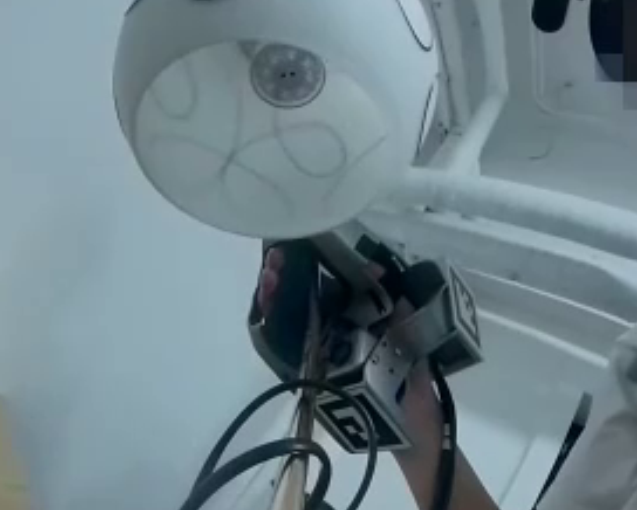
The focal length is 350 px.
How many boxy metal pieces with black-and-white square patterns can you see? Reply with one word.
Two
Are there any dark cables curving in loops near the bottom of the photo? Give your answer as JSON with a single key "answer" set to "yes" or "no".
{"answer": "yes"}
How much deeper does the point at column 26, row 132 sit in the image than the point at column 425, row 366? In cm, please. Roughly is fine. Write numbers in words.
forty-four centimetres
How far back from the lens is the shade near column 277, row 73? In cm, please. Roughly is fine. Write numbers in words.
twelve centimetres
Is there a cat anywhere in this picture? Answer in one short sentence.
No, there is no cat in the picture.
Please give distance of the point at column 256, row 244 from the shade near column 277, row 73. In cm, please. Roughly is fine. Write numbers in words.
one hundred twenty-four centimetres
